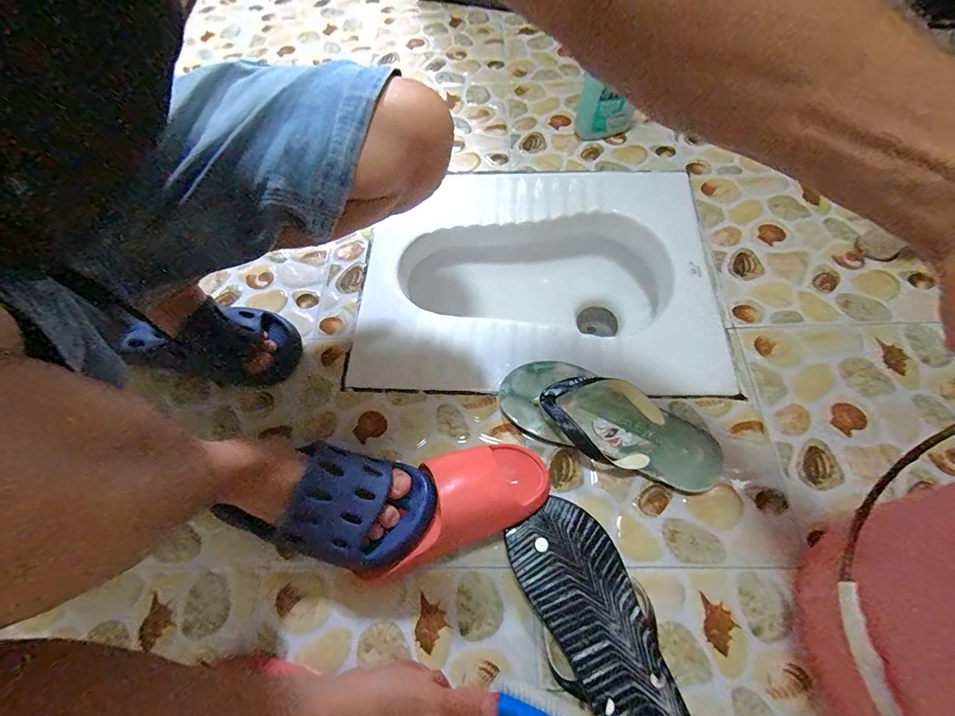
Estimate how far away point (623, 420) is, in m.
0.490
